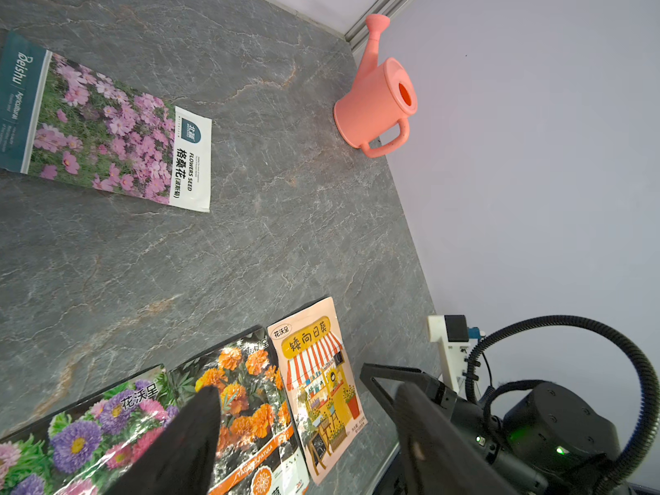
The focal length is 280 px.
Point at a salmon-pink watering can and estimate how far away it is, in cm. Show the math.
Pixel: (380, 102)
Edge pixels: (355, 78), (416, 100)
Size in pixels = √((416 - 355)² + (100 - 78)²) = 65 px
Real size ≈ 11.3 cm
Distance from the camera = focal length · real size / size in pixels = 280 · 11.3 / 65 = 48.7 cm
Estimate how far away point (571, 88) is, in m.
0.46
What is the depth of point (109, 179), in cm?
25.3
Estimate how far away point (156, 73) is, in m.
0.31
